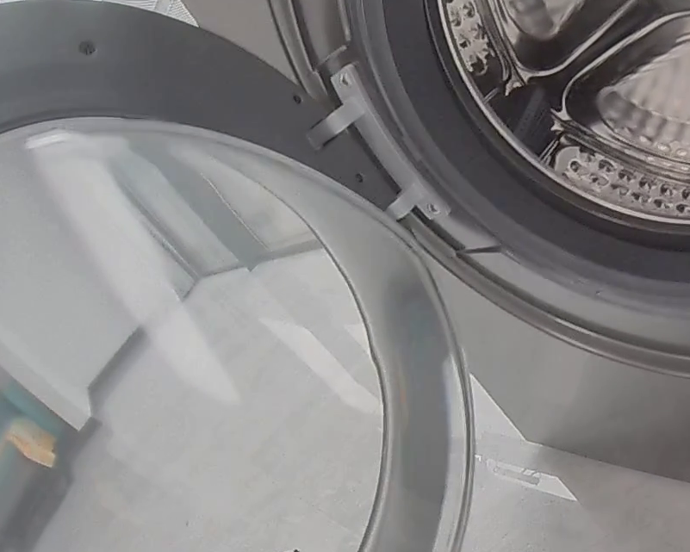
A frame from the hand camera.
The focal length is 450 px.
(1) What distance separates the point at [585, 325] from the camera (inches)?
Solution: around 11.8 inches
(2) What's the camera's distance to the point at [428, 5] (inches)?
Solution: around 9.5 inches
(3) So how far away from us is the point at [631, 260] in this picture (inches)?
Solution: around 10.3 inches
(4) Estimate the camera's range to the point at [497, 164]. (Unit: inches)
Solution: around 12.4 inches
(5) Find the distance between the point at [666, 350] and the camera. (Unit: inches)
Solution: around 9.9 inches
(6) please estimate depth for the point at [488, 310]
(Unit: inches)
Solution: around 14.3 inches
